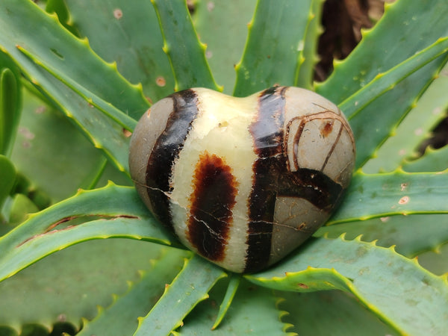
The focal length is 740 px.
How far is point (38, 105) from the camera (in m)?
0.367
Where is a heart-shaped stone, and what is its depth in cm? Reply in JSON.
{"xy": [241, 169], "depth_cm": 26.5}
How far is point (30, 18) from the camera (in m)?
0.295
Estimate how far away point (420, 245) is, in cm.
32.0
